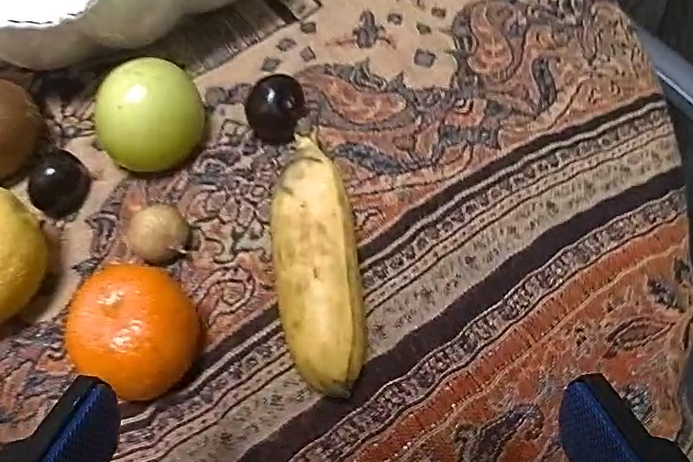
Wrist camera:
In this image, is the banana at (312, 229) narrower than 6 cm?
yes
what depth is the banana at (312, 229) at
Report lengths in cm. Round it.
around 19 cm
